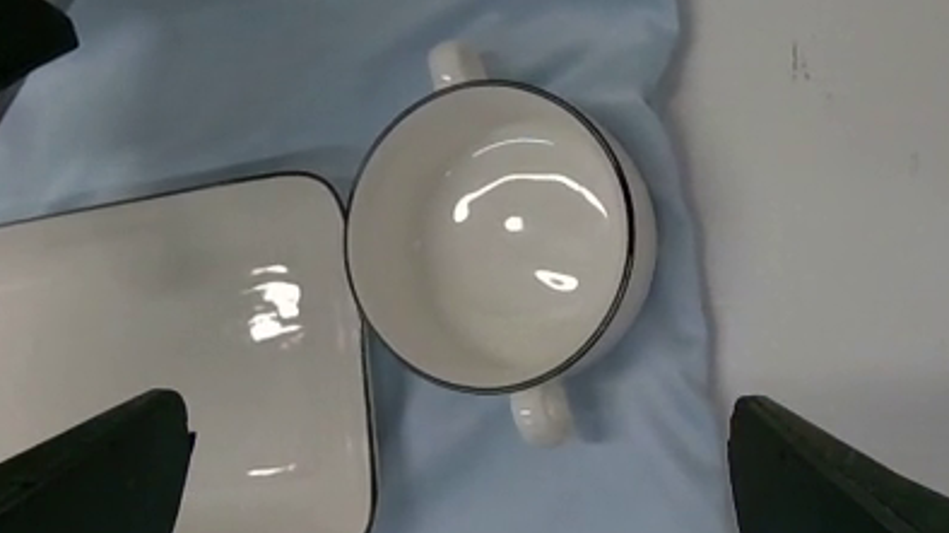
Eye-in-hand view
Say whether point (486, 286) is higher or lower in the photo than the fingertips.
higher
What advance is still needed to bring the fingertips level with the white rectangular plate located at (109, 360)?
6.5 inches
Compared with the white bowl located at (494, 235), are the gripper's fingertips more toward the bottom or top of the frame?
bottom
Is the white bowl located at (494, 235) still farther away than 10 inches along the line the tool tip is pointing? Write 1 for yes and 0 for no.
0
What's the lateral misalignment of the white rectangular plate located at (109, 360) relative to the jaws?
left 6.5 inches
